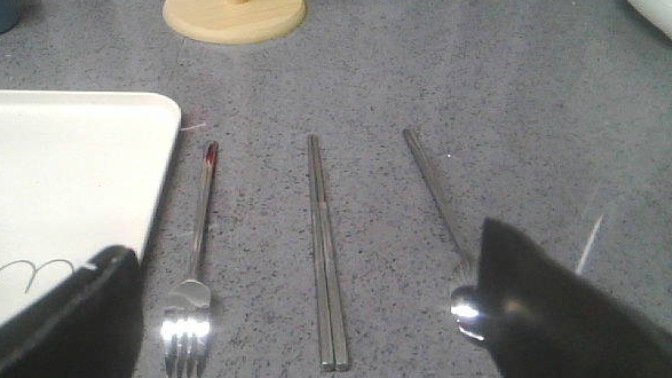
How far must the fingertips go to be at the tray seen at (52,175), in metres?
Approx. 0.330 m.
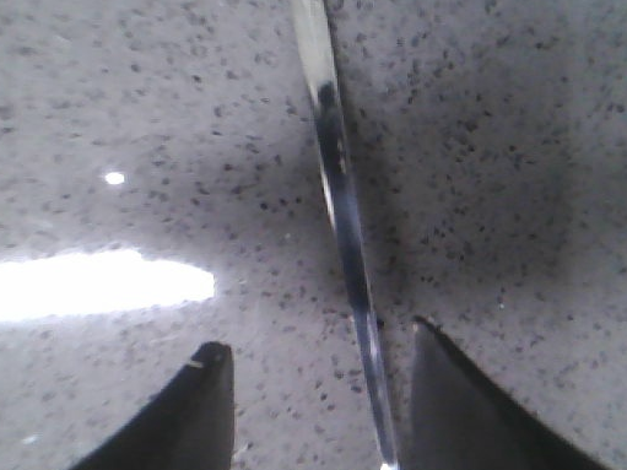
How far must the fingertips go to be at the spoon handle seen at (311,21), in metres?
Approx. 0.094 m.
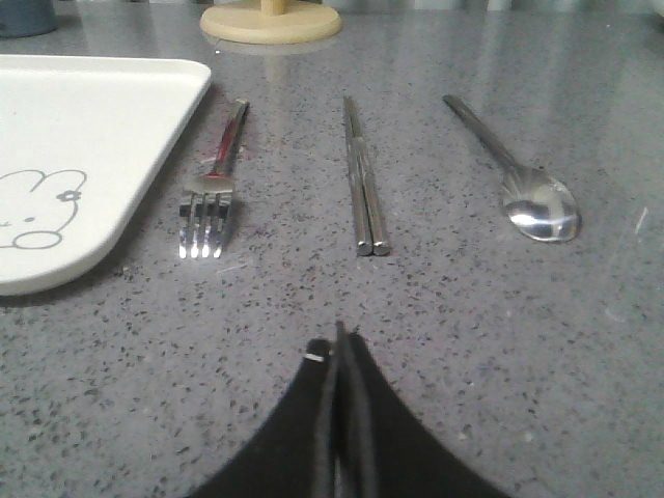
How far must the fingertips go to be at the tray seen at (90,125), in metres?
Approx. 0.283 m.
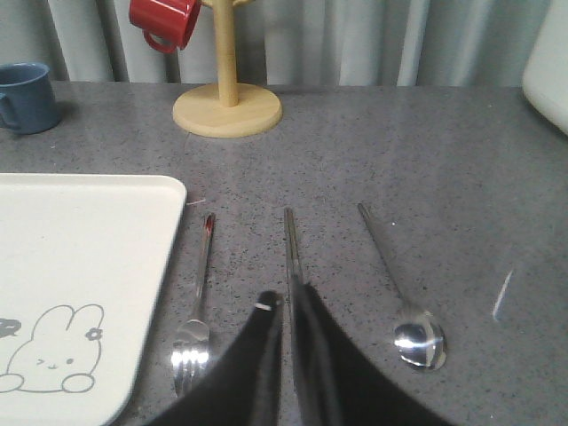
How far must the fingertips go to be at the tray seen at (87,239), in metres?
Approx. 0.332 m.
